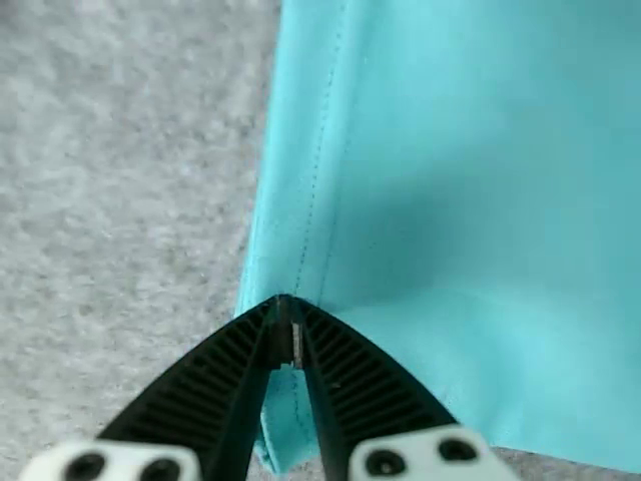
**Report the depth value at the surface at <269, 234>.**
~0.123 metres

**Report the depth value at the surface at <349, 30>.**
~0.102 metres

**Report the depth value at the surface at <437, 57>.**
~0.104 metres

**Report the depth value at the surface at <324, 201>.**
~0.120 metres

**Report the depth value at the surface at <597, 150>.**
~0.114 metres

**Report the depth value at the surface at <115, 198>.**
~0.119 metres

